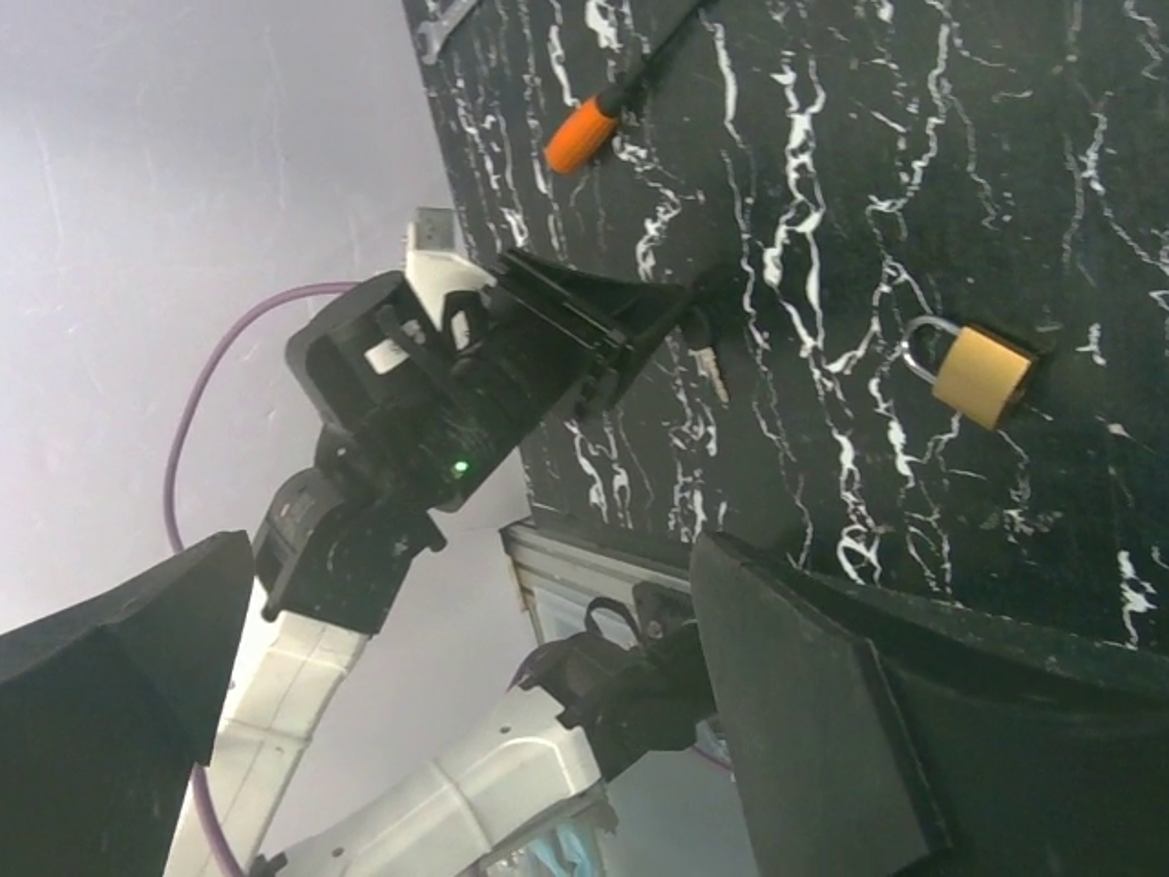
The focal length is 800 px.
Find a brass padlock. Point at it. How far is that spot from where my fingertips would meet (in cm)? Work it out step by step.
Where the fingertips would meet: at (471, 548), depth ≈ 14.9 cm
Brass padlock: at (983, 373), depth ≈ 33.5 cm
Ahead = object depth − fingertip depth = 33.5 − 14.9 = 18.6 cm
Right of the fingertips ≈ 21.6 cm
Down from the fingertips ≈ -5.0 cm
Distance = √(ahead² + right² + down²) = √(18.6² + 21.6² + (-5.0)²) = 28.9 cm
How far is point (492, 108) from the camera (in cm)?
62.2
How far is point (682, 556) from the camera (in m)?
0.590
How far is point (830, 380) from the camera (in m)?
0.422
